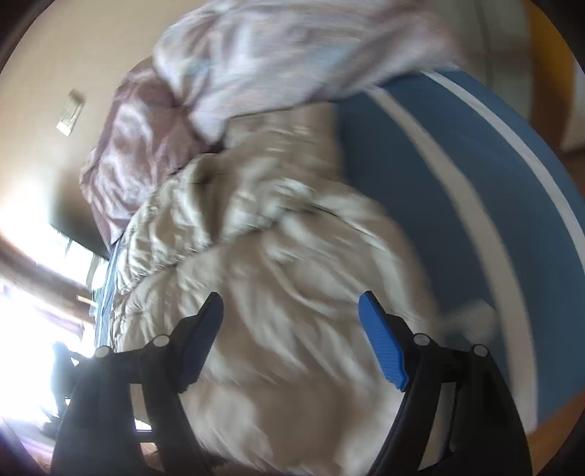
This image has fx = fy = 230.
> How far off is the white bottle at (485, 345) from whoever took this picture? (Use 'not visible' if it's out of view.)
not visible
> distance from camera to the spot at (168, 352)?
The depth is 6 centimetres.
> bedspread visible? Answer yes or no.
yes
